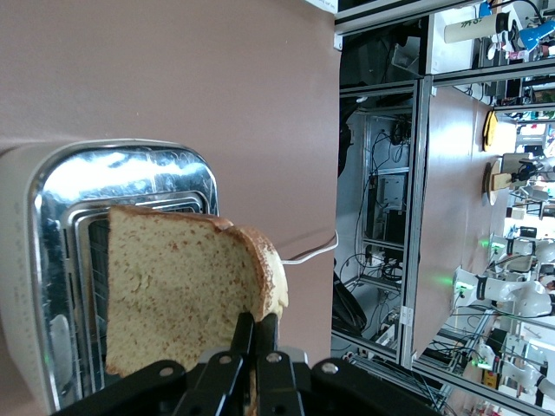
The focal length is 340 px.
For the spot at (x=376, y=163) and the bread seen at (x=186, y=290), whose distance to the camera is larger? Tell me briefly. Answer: The spot at (x=376, y=163), I'd say.
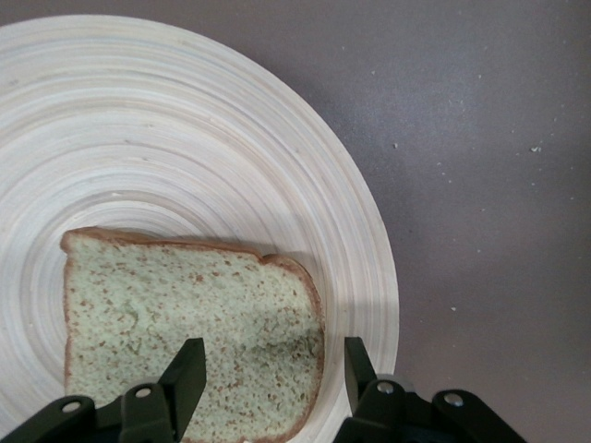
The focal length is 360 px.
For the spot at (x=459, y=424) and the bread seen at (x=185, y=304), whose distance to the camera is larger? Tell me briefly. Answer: The bread seen at (x=185, y=304), I'd say.
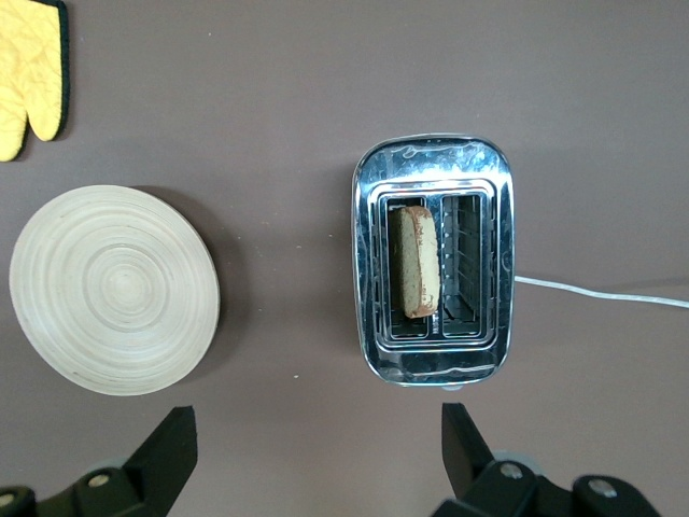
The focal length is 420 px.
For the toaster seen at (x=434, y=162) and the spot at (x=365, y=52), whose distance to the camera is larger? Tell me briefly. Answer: The spot at (x=365, y=52), I'd say.
